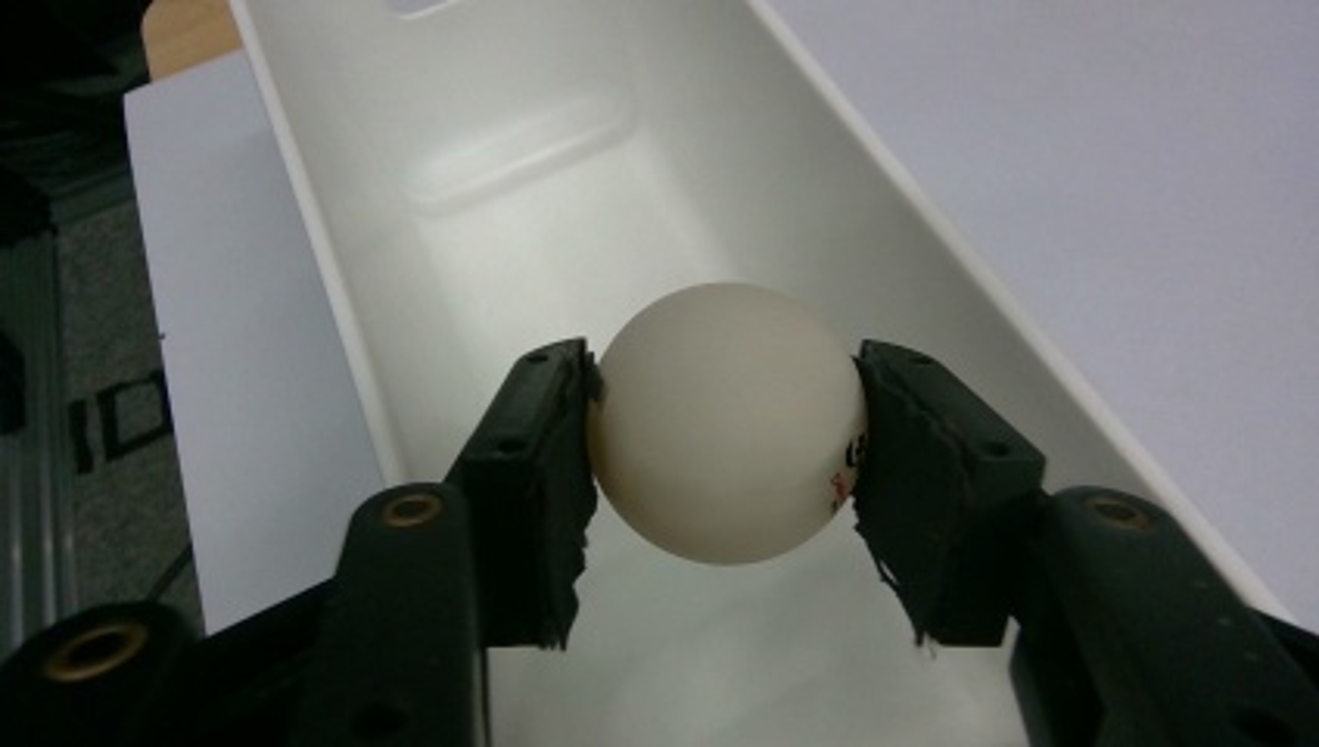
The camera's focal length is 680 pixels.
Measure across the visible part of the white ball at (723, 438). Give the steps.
Actual span: about 3.8 cm
Endpoints: (695, 560), (759, 290)
Span in pixels = sqrt((759 - 695)^2 + (560 - 290)^2) = 277 px
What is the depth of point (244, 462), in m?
0.207
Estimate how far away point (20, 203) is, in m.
1.103
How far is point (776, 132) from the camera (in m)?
0.145
